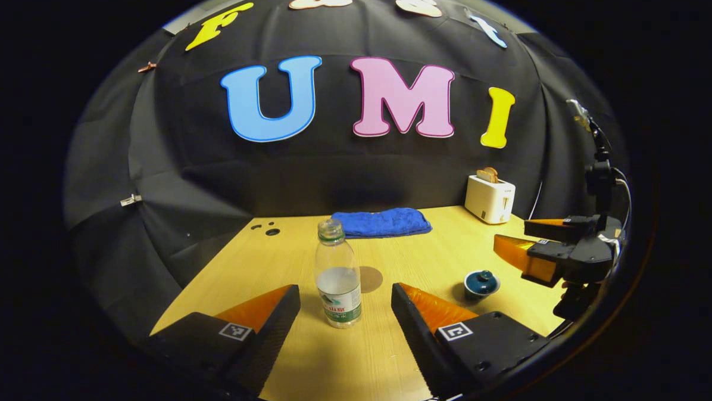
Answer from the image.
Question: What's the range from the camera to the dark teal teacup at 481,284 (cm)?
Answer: 26.4 centimetres

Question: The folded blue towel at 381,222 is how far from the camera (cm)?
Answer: 60.4 centimetres

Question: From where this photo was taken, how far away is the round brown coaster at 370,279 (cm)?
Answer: 38.6 centimetres

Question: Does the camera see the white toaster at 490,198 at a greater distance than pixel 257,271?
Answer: yes

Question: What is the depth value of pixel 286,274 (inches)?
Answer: 15.9 inches

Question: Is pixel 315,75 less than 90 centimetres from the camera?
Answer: yes

